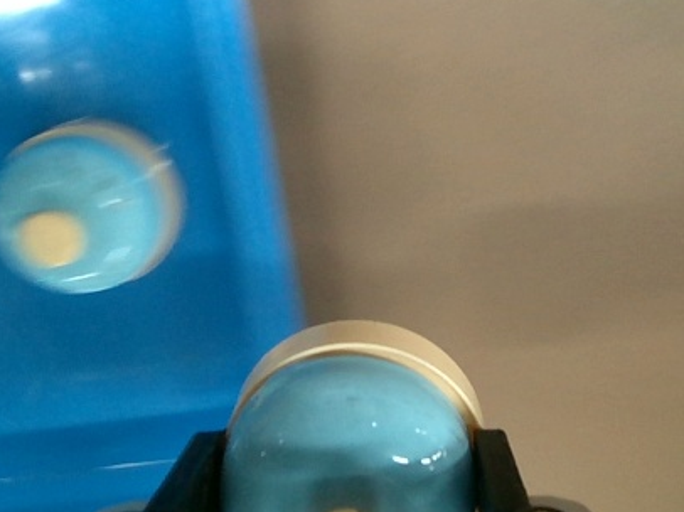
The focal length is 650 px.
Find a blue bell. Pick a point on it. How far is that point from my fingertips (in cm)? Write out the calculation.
Where the fingertips would meet: at (348, 459), depth ≈ 16.4 cm
Blue bell: at (349, 470), depth ≈ 12.7 cm
Ahead = object depth − fingertip depth = 12.7 − 16.4 = -3.7 cm
Right of the fingertips ≈ 0.3 cm
Down from the fingertips ≈ -1.1 cm
Distance = √(ahead² + right² + down²) = √((-3.7)² + 0.3² + (-1.1)²) = 3.9 cm
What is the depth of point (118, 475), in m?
0.293
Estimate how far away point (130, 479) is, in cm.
29.2
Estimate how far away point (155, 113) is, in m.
0.246
